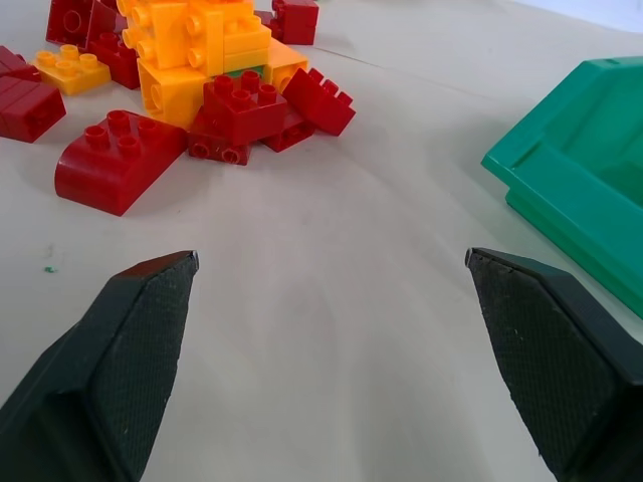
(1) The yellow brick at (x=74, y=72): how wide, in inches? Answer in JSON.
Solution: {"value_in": 1.2}
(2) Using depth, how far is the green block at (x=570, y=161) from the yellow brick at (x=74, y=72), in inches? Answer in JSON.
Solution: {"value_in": 10.3}
